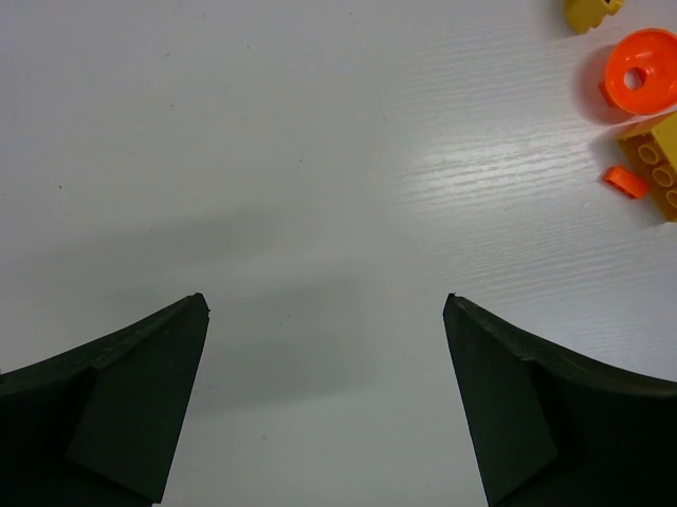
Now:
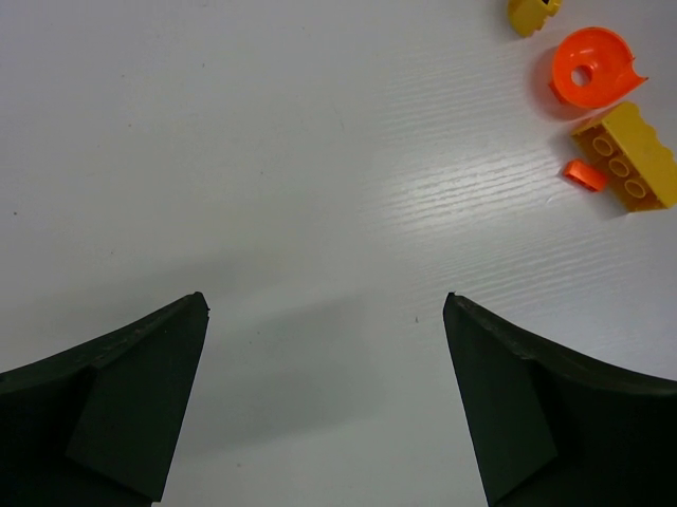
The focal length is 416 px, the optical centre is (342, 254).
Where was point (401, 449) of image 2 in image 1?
[417, 433]
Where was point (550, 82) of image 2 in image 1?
[601, 84]
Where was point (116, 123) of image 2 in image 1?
[161, 101]
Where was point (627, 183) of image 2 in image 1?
[669, 193]
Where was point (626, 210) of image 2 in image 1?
[664, 220]
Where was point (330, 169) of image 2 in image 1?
[369, 160]
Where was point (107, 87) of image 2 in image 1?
[153, 64]
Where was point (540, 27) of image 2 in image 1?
[597, 26]
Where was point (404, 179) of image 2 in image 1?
[442, 174]
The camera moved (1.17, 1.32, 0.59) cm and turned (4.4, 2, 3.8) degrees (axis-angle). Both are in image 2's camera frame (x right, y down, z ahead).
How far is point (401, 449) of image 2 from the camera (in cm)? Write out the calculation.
Same point in image 1: (417, 433)
Lens distortion: small
With the camera's turn undone = (417, 433) rotated by (-4.4, -2, -3.8) degrees = (418, 466)
Shift in x = 418 - 401 = 17 px
Pixels from centre = 418 - 342 = 76 px
Depth = (focal length * move right - pixels from centre * move ahead) / shift = (416 * 1.17 - 76 * 0.59) / 17 = (486.72 - 44.84) / 17 = 441.88 / 17 = 26.0 cm
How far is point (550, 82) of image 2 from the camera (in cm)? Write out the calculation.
Same point in image 1: (601, 84)
Lens distortion: small
With the camera's turn undone = (601, 84) rotated by (-4.4, -2, -3.8) degrees = (564, 108)
Shift in y = 108 - 82 = 26 px
Pixels from centre = 108 - 254 = -146 px
Depth = (focal length * move down - pixels from centre * move ahead) / shift = (416 * 1.32 - (-146) * 0.59) / 26 = (549.12 - (-86.14)) / 26 = 635.26 / 26 = 24.4 cm
